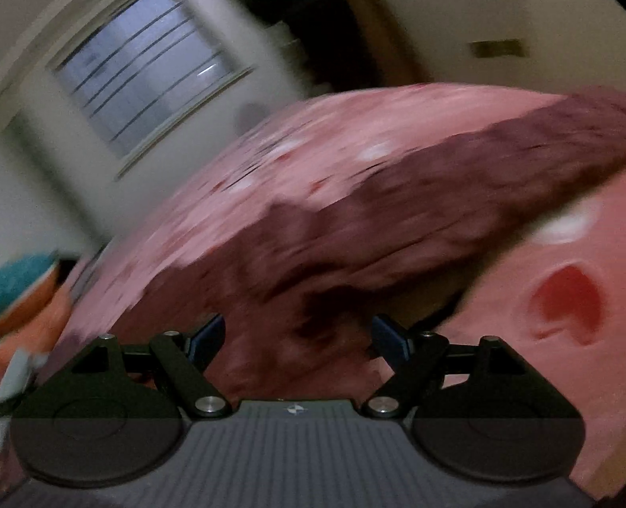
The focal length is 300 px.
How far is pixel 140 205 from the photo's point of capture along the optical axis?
2111 millimetres

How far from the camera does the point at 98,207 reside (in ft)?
6.574

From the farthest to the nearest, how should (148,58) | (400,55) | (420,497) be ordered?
(148,58) > (400,55) > (420,497)

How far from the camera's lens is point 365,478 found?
0.039 metres

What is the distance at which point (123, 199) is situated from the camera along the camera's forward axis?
2.054 metres

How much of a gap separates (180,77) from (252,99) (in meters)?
0.671

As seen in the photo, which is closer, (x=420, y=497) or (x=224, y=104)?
(x=420, y=497)

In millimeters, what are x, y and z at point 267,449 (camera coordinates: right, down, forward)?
(-9, 36, 45)

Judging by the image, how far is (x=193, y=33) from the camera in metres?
1.748

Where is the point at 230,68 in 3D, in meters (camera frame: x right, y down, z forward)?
(-0.669, -1.482, 1.935)

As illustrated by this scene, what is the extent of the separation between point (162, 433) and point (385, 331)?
0.091 meters

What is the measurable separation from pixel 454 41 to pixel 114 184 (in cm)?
253.6

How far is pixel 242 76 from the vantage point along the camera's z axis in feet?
6.408

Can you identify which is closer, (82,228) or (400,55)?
(400,55)

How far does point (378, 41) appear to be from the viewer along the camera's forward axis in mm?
1224

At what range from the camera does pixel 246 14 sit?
1.697 meters

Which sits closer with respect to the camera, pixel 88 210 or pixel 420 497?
pixel 420 497

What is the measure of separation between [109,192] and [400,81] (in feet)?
7.602

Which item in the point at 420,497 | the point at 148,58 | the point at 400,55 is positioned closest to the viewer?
the point at 420,497

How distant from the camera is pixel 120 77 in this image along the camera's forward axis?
5.741 ft

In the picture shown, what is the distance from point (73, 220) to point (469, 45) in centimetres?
303.6

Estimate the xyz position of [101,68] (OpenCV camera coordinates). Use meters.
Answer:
(-1.844, -1.602, 1.642)

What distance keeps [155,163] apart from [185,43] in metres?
1.053
